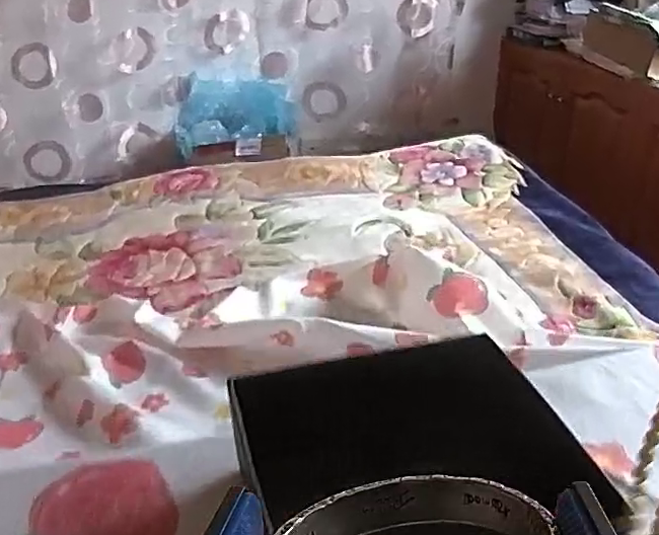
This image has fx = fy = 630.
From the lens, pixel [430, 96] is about 211.2 cm away.
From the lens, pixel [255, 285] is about 96.5 cm away.
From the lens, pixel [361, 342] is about 76.0 cm away.
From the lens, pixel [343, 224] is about 117.5 cm away.
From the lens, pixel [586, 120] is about 179.6 cm away.
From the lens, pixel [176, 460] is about 29.9 cm away.
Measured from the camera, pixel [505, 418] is 27.6 cm away.
